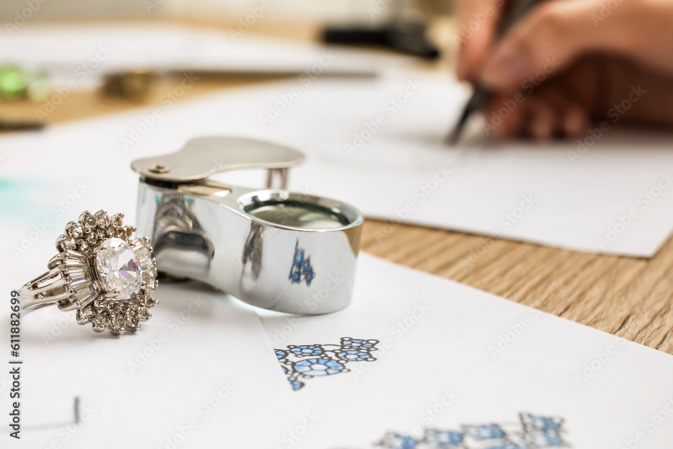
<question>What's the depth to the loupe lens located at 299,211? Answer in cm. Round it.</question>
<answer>around 18 centimetres</answer>
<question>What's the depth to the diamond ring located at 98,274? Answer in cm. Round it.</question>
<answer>around 16 centimetres</answer>
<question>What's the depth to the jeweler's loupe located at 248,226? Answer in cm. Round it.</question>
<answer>around 17 centimetres</answer>
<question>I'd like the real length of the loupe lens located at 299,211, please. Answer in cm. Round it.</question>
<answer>around 2 centimetres</answer>
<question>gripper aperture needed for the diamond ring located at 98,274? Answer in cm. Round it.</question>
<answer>around 2 centimetres</answer>
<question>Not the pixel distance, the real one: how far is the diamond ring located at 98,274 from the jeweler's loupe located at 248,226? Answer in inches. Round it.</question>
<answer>around 1 inch</answer>
